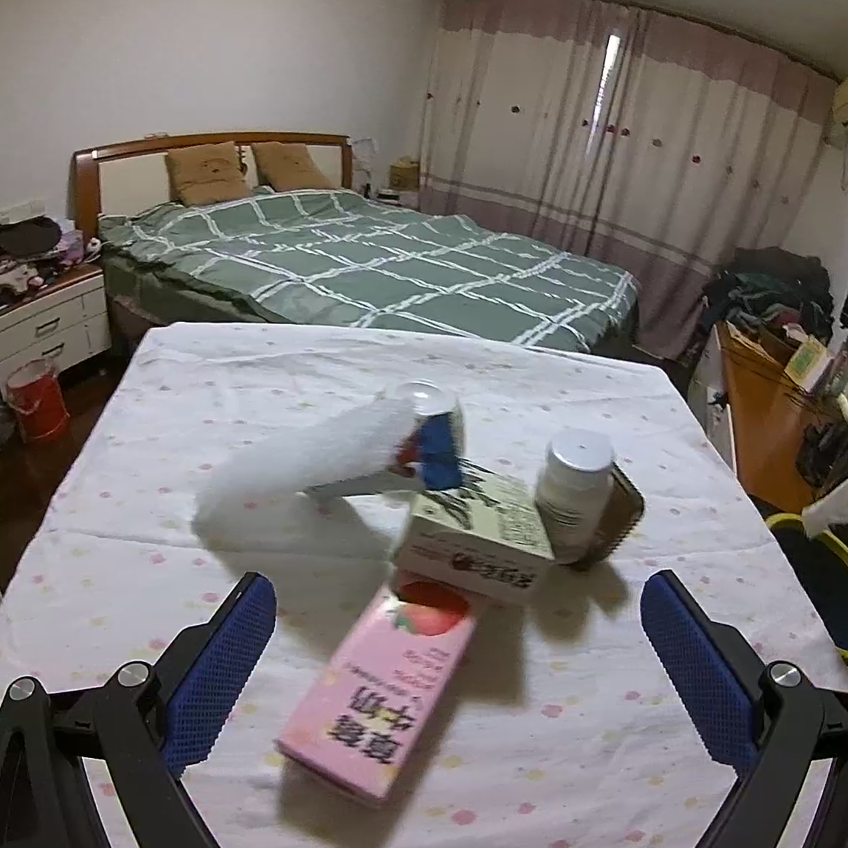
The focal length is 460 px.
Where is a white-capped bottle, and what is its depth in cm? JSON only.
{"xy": [576, 478], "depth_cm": 25.1}
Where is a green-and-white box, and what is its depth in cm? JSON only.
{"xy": [480, 541], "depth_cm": 20.8}
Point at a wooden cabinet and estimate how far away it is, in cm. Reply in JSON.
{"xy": [760, 419], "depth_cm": 105.7}
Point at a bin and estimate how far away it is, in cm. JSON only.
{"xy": [826, 581], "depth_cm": 46.5}
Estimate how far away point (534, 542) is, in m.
0.22
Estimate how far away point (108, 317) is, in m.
1.47
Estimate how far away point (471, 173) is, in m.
2.94
